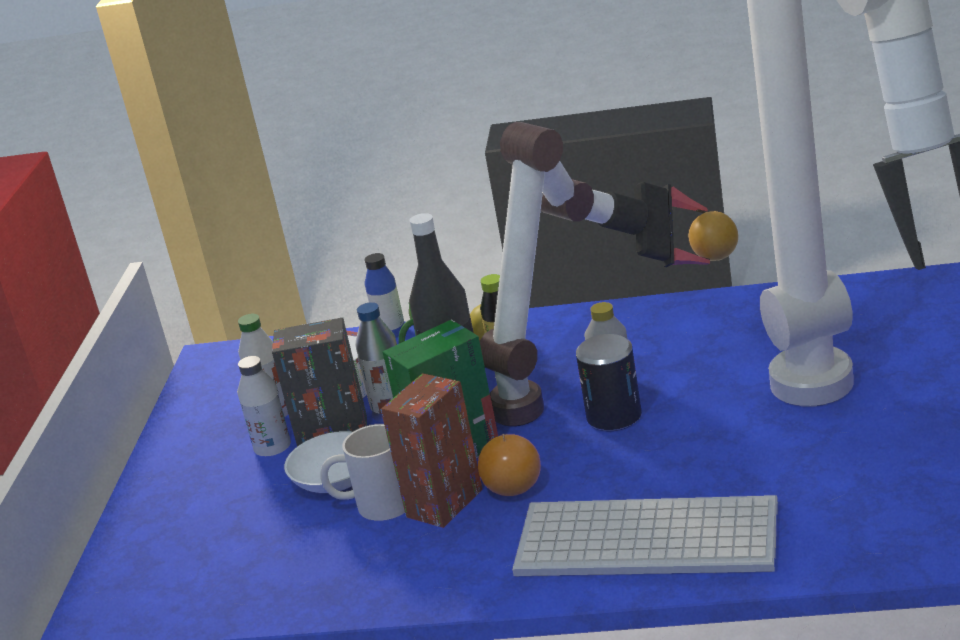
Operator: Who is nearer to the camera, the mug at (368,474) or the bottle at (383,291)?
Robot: the mug
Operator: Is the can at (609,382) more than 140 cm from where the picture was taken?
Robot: yep
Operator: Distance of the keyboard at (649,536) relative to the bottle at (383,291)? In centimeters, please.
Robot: 69 cm
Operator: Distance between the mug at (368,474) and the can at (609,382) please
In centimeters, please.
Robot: 33 cm
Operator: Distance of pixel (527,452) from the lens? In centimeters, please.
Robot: 200 cm
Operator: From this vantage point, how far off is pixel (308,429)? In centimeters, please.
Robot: 219 cm
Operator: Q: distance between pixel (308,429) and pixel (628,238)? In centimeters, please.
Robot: 173 cm
